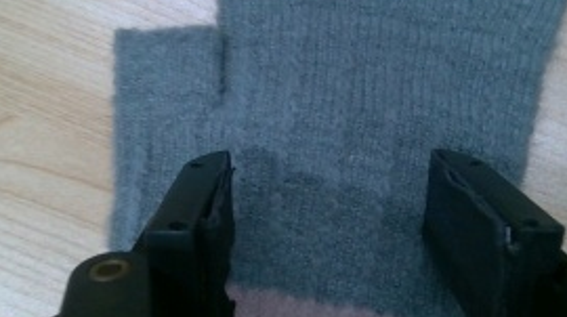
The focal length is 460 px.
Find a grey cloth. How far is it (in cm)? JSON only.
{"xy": [368, 64], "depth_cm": 10.4}
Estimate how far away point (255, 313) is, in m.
0.119
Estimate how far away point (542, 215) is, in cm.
7.0
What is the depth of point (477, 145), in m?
0.100
